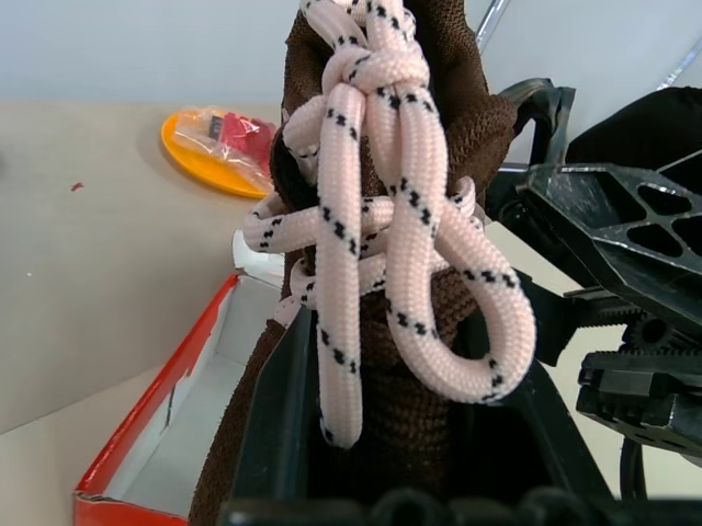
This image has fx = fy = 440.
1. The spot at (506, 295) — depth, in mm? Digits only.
58
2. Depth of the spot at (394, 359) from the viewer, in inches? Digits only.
2.6
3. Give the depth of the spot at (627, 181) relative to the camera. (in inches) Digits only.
3.4
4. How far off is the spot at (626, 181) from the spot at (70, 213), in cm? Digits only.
40.7
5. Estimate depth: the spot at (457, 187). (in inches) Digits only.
2.9
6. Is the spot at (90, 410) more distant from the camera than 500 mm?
no
